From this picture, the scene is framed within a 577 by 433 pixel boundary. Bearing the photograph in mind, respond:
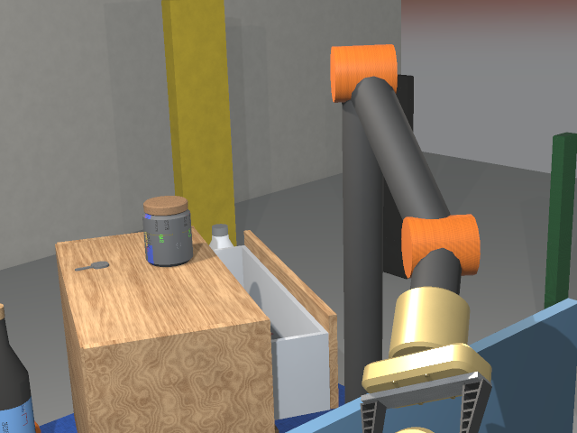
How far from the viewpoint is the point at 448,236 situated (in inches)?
32.94

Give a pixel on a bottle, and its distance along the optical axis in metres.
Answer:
[3,381], 1.289 metres

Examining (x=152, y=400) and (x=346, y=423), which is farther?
(x=152, y=400)

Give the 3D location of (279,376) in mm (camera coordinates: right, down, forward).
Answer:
(-13, 218, 1188)

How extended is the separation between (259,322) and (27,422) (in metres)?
0.445

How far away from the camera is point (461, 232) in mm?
839

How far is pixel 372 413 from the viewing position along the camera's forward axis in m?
0.789

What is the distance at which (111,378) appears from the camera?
108.8 centimetres

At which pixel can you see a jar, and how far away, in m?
(167, 231), 1.331 m

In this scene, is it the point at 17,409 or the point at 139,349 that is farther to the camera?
the point at 17,409

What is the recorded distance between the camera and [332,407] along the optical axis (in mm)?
1225

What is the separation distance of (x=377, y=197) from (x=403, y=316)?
8.63 inches

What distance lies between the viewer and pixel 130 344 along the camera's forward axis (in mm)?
1085

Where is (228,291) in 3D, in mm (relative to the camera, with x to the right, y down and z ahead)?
(-85, 107, 1241)

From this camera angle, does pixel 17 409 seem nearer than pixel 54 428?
Yes

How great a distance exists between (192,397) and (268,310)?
0.342 m

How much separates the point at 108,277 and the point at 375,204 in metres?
0.511

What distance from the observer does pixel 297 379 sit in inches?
47.17

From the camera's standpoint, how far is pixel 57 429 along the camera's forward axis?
5.034 ft
